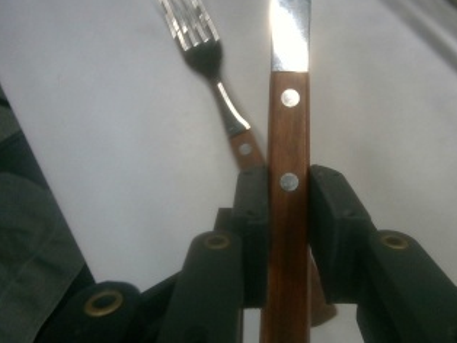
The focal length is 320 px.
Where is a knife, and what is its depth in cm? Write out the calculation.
Location: (287, 131)
Edge pixels: (268, 168), (307, 168)
Size in the image = 307 - 268 = 39 px
Physical size ≈ 1.1 cm
Depth = focal length · physical size / size in the image = 320 · 1.1 / 39 = 9.0 cm
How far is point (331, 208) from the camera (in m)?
0.07
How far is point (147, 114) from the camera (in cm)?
18.4
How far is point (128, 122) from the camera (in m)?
0.18
